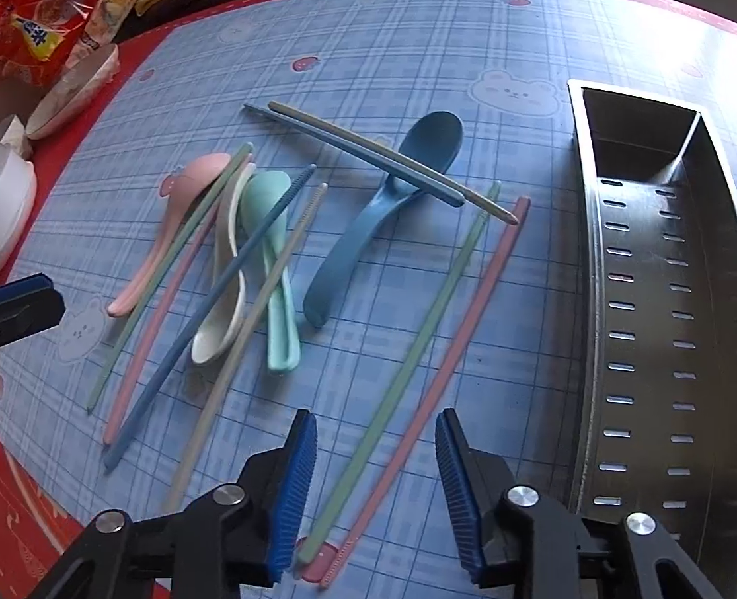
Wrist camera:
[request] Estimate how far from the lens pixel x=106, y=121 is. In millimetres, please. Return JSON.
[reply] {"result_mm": 404}
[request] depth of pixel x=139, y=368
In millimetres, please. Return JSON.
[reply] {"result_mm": 230}
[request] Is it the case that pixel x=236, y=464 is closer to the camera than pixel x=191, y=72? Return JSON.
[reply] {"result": true}
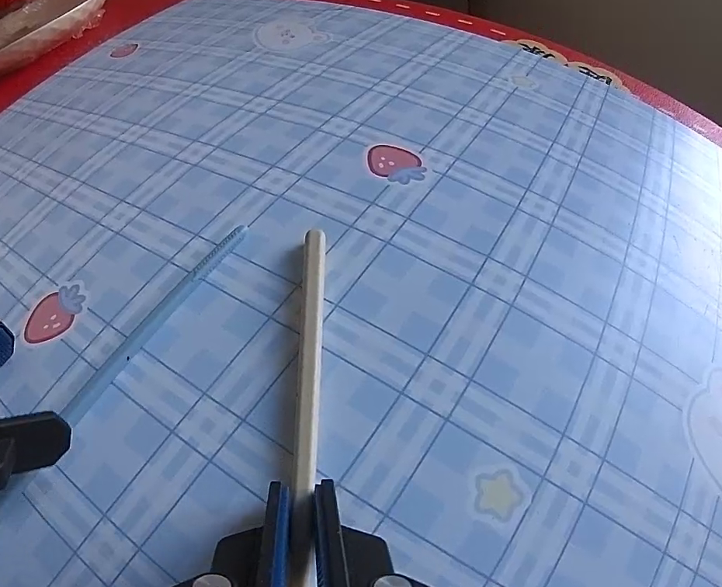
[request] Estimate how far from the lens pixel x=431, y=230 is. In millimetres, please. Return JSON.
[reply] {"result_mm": 187}
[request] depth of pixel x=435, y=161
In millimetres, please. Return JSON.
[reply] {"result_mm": 215}
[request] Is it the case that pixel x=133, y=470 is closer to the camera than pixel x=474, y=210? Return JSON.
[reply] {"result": true}
